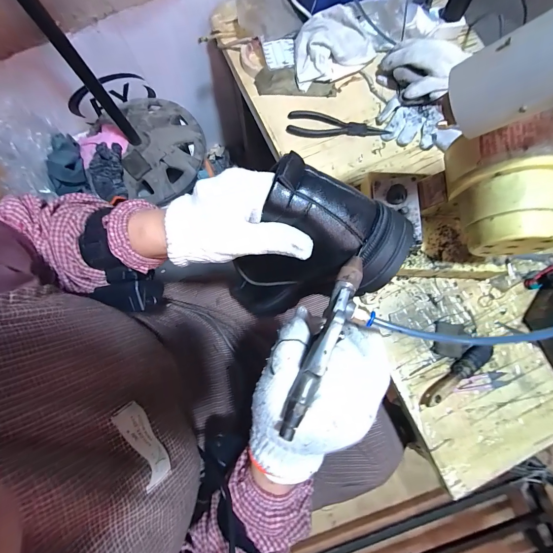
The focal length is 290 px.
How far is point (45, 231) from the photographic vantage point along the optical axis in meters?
0.267

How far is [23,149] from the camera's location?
64.7 centimetres

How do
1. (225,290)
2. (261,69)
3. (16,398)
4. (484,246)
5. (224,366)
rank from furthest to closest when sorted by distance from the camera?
(261,69) → (225,290) → (224,366) → (484,246) → (16,398)

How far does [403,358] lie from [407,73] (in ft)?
1.700

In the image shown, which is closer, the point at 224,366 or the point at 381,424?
the point at 224,366

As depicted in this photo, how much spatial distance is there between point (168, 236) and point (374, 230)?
0.162 m

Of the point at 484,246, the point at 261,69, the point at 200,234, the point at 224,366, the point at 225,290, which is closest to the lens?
the point at 200,234

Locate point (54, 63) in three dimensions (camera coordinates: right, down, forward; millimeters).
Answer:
(-446, -428, 580)

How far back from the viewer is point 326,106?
577 mm

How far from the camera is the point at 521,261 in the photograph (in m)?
0.515

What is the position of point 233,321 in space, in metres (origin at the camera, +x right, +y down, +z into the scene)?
(-0.068, 0.072, 0.462)

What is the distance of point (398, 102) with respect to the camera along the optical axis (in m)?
0.548

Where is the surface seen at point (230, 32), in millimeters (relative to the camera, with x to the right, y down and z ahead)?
(-96, -514, 606)

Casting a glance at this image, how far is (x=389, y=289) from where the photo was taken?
0.494 meters

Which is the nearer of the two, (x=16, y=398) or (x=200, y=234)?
(x=16, y=398)

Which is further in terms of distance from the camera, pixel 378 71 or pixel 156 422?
pixel 378 71

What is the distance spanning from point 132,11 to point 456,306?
837 mm

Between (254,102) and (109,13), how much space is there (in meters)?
0.336

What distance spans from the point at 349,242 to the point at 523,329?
449 millimetres

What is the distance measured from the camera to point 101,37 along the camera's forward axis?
1.933 ft

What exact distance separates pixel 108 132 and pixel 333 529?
123.8cm

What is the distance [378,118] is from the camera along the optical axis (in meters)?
0.557

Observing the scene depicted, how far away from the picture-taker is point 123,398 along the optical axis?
0.221m
